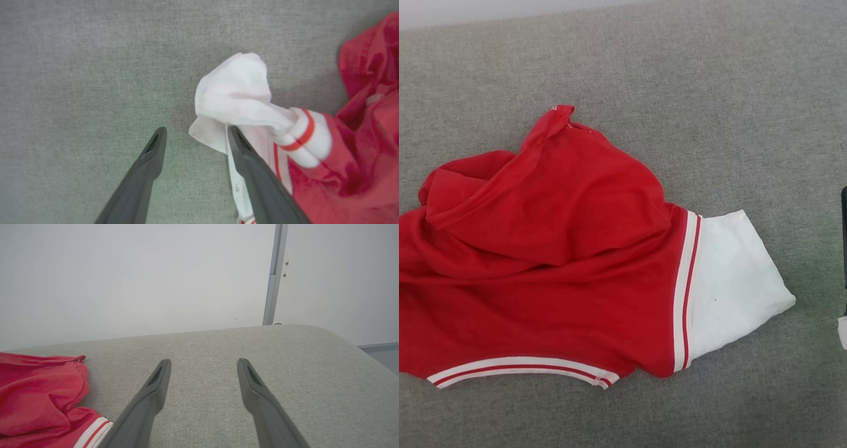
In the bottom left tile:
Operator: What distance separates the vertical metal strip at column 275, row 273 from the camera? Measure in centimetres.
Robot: 58.3 cm
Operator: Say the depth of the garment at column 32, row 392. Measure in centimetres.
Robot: 19.7 cm
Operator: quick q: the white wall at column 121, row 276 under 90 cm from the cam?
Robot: Yes
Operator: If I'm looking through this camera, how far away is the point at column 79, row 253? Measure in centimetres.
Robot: 44.9 cm
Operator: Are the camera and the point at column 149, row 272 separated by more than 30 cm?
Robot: Yes
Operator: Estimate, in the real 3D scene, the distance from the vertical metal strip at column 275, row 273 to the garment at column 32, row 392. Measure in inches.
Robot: 26.9 in
